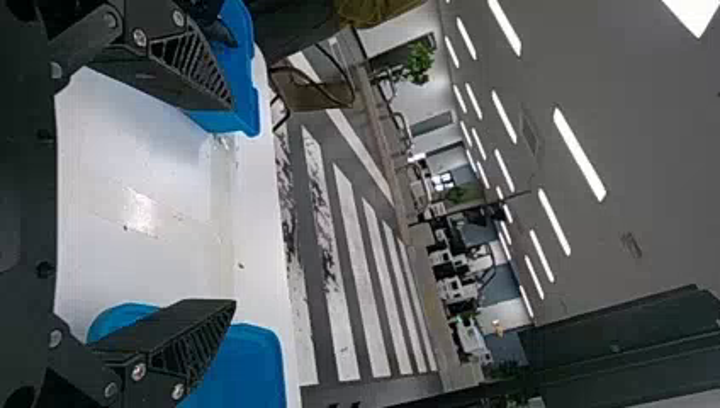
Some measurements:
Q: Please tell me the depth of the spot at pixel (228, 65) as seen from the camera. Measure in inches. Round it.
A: approximately 27 inches
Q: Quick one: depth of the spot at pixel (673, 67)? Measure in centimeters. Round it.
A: approximately 245 centimeters
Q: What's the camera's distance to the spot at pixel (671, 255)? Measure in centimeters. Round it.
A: approximately 318 centimeters
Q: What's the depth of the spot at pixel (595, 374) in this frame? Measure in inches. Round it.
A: approximately 52 inches
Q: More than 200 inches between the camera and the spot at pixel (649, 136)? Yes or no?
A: no
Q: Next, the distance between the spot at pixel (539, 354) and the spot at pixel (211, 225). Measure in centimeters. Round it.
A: approximately 142 centimeters
